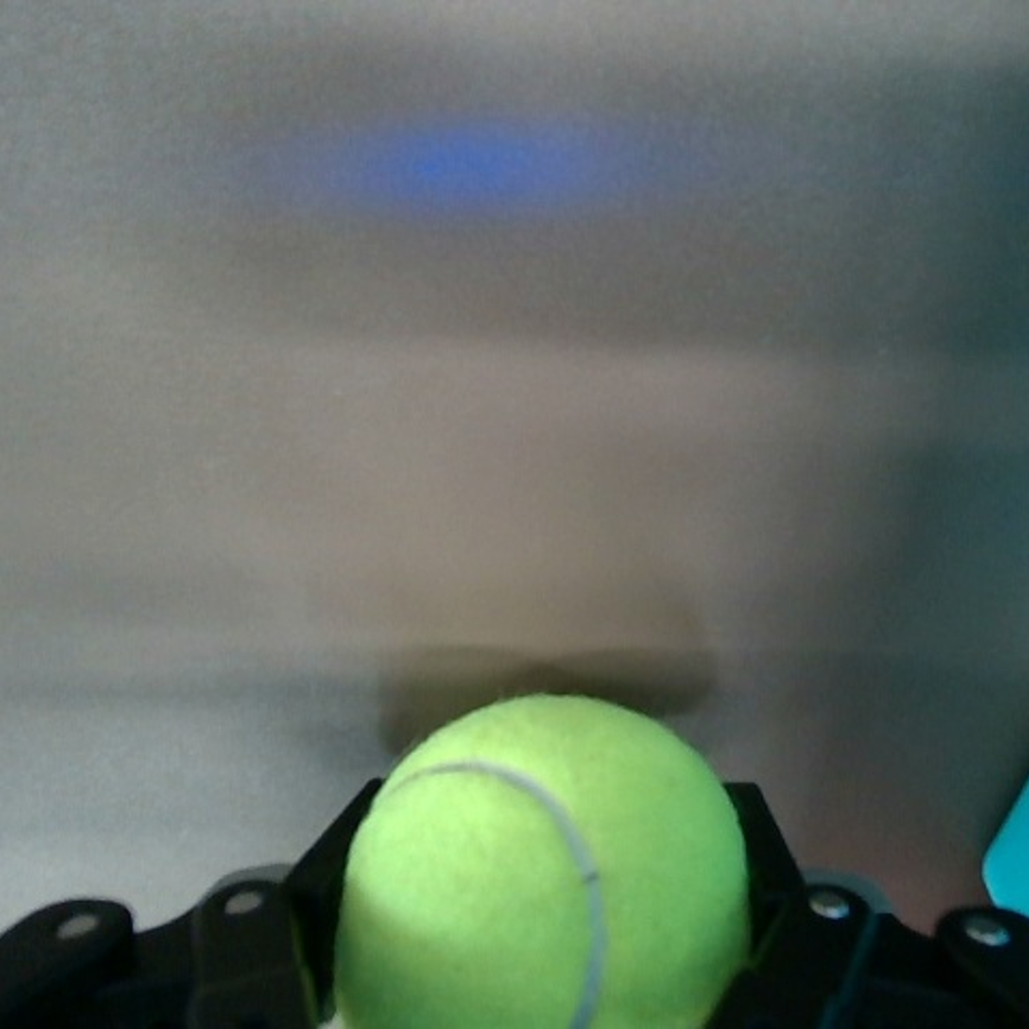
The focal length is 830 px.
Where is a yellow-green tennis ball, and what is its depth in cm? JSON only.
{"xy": [547, 862], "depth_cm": 10.8}
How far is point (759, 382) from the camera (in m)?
0.115
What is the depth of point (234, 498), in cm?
11.4
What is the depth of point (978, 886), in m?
0.191
